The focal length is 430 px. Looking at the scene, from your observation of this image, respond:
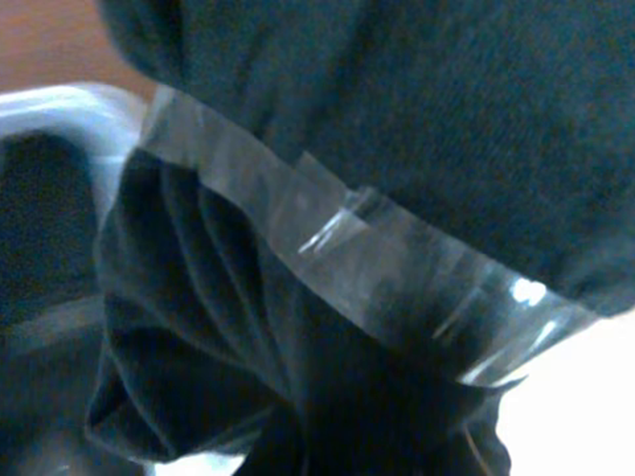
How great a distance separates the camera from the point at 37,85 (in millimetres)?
315

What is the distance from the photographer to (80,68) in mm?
309

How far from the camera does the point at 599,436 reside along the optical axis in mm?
284

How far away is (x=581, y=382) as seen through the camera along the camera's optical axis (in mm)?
281

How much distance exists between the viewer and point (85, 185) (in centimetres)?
31.1

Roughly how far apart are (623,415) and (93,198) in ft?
1.301

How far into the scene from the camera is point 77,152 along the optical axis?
0.312 metres

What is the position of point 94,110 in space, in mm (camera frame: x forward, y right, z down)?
(309, -158, -91)

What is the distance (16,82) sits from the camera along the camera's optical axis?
0.317 metres

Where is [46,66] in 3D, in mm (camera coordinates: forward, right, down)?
(313, -193, -123)

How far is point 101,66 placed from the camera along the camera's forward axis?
30.6 centimetres

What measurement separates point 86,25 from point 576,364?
0.409 meters

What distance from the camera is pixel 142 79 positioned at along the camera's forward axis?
0.988 ft

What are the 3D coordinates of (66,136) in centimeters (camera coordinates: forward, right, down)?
(31.2, -17.9, -7.3)
